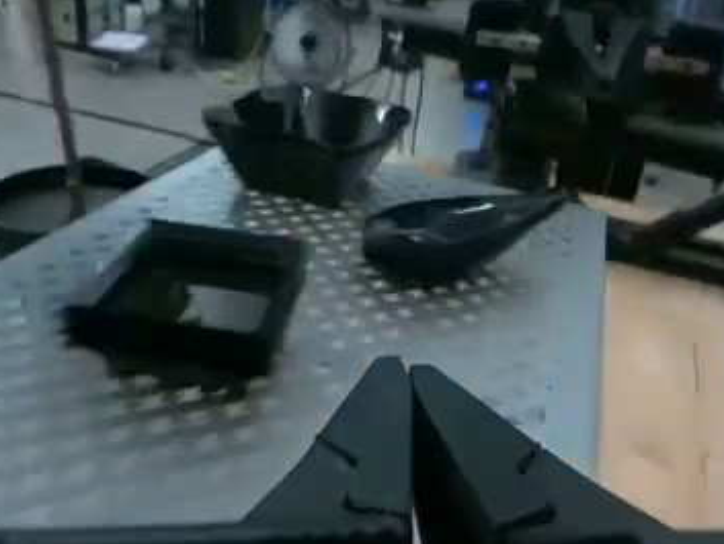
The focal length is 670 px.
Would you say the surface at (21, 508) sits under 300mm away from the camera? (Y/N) Y
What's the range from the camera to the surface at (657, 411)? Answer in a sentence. It's 477mm away.
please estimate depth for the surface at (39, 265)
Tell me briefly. About 268mm.
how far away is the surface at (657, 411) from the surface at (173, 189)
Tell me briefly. Estimated: 366mm.
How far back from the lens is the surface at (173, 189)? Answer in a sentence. Its depth is about 342mm.
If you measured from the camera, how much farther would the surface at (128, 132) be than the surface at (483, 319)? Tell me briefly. Something like 2971mm.
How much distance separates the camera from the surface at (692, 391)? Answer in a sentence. It's 502mm away.
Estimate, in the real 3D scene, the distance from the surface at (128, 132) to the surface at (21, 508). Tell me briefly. Around 3334mm.
